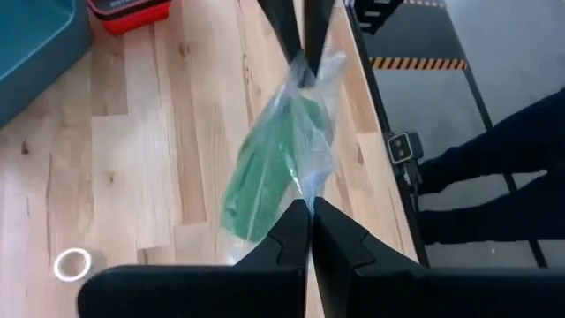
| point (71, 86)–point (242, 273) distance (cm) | 46 |
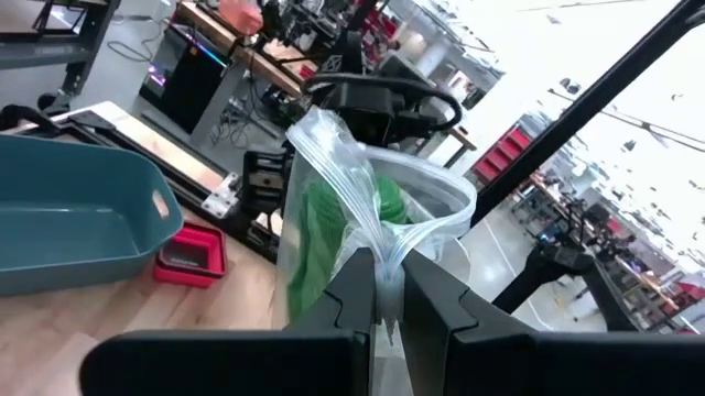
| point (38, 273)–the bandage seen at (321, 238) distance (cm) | 47 |
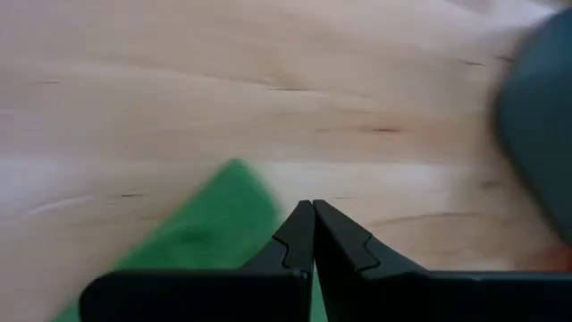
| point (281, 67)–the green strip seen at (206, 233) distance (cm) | 11 |
